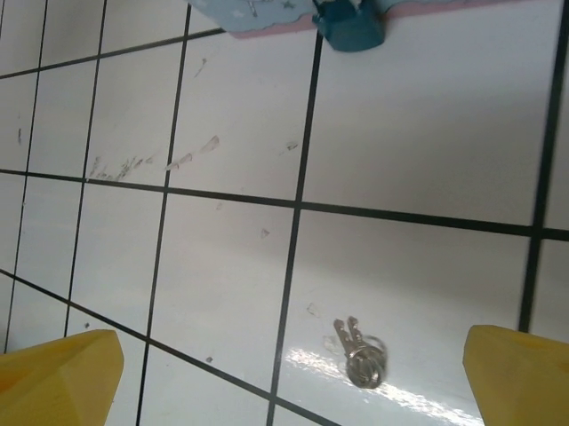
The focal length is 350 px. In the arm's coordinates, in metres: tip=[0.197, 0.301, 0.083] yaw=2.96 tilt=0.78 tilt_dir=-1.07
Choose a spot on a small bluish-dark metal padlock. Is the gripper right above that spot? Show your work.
Small bluish-dark metal padlock: pixel (348, 27)
Where the gripper would land: (378, 309)
Gap right in the picture ~ 0.000 m
Gap up in the picture ~ 0.120 m
Picture right, in the arm's axes = (cos(yaw), sin(yaw)) = (cos(2.96), sin(2.96)) = (-0.984, 0.181)
Picture up, in the arm's axes = (-sin(yaw), cos(yaw)) = (-0.181, -0.984)
Move = gap right * picture right + gap up * picture up = 0.000 * (-0.984, 0.181) + 0.120 * (-0.181, -0.984) = (-0.022, -0.118) m
Goal = tip + move = (0.197, 0.301) + (-0.022, -0.118) = (0.175, 0.183) m
Length of the move = sqrt((-0.022)**2 + (-0.118)**2) = 0.120 m
Lined up (within 0.02 m)? 0.120 >= 0.02, so no
